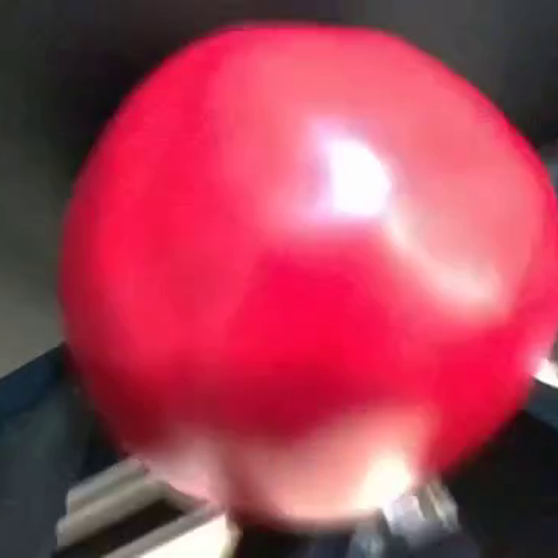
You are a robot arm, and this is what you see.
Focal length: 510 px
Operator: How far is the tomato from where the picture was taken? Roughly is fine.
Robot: ~0.06 m.
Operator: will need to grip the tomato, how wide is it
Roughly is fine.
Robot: ~0.07 m.
